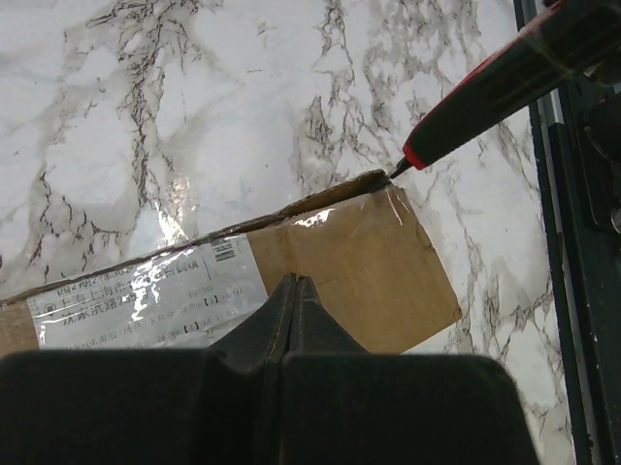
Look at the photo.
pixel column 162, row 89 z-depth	24.1 cm
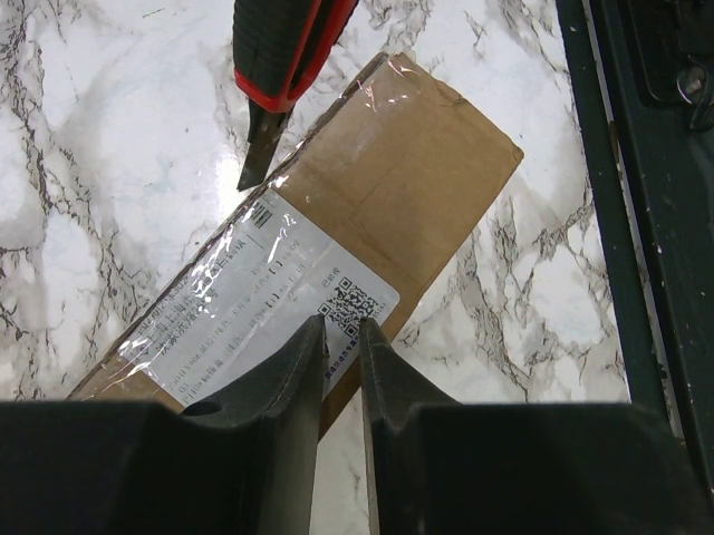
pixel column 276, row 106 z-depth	10.6 cm
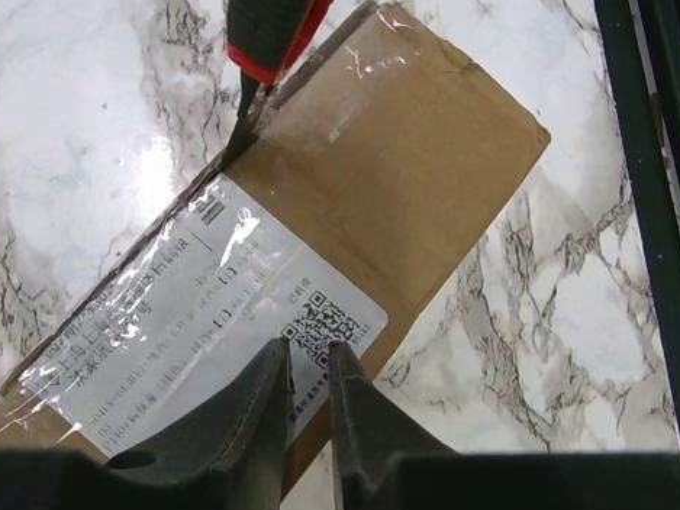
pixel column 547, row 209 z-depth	26.0 cm
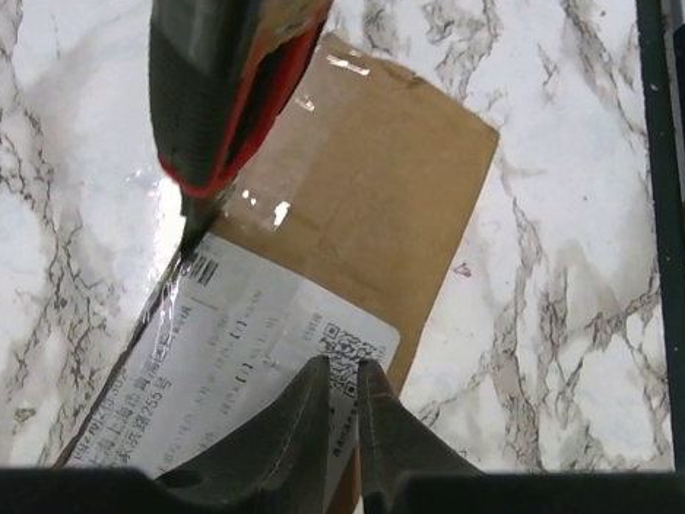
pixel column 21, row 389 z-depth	20.5 cm
